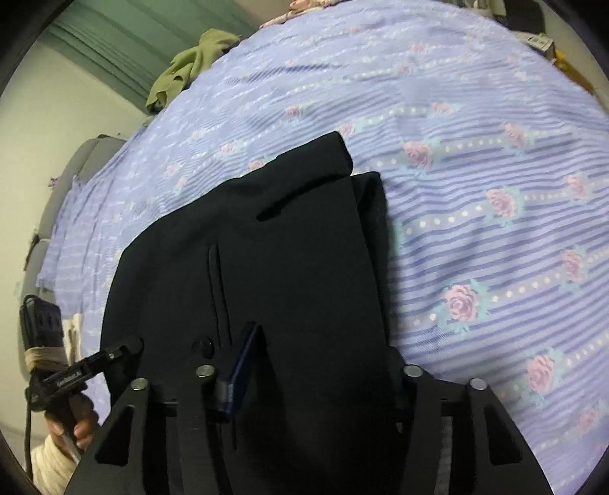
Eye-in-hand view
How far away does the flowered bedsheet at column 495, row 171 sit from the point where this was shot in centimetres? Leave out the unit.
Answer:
10.5
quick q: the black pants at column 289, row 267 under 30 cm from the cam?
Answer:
yes
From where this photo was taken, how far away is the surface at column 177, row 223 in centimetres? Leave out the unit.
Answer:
19.2
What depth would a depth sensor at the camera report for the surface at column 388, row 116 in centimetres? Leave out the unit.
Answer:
15.2
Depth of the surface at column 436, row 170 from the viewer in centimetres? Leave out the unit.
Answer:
12.3
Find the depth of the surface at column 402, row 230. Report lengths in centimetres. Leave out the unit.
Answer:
12.3
